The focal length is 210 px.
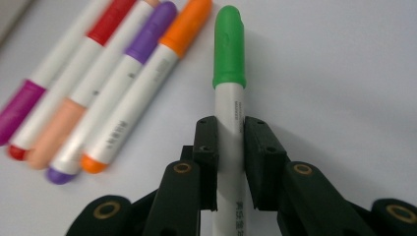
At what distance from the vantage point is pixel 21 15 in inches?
6.62

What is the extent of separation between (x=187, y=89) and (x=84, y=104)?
65 millimetres

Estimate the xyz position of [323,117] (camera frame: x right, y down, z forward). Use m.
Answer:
(0.069, 0.000, 0.128)

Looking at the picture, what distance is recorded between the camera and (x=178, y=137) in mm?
135

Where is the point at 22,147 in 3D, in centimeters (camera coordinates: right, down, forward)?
(-11.6, 1.9, 13.2)

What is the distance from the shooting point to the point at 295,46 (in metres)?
0.139

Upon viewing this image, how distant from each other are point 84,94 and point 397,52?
197 mm

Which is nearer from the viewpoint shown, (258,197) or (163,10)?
(258,197)

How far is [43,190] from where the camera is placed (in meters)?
0.138

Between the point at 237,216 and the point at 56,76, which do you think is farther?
the point at 56,76

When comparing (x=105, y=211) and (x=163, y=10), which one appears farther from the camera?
(x=163, y=10)

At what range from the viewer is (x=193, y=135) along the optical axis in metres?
0.134

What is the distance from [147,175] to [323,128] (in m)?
0.109

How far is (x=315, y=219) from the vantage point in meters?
0.048

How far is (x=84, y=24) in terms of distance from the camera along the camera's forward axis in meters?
0.147

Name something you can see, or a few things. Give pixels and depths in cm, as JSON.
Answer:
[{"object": "green marker", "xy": [228, 74], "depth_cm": 9.8}]

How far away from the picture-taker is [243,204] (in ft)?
0.284

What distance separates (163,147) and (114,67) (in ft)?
0.199
